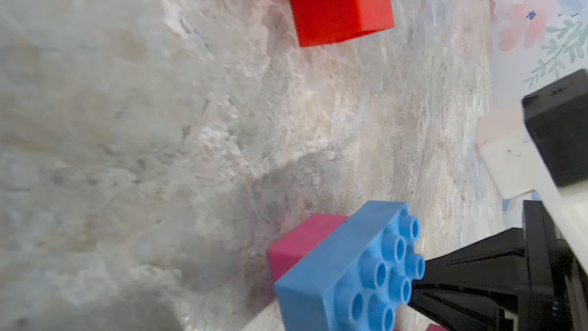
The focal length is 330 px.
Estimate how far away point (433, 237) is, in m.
0.269
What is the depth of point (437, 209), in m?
0.280
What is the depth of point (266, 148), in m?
0.123
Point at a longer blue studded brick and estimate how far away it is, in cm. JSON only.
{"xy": [341, 293], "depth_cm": 9.5}
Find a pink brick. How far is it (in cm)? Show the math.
Pixel: (315, 229)
Edge pixels: (270, 266), (329, 215)
Size in pixels = sqrt((329 - 270)**2 + (266 - 215)**2) = 78 px
Physical size ~ 3.1 cm
Depth = focal length * physical size / size in pixels = 330 * 3.1 / 78 = 13.1 cm
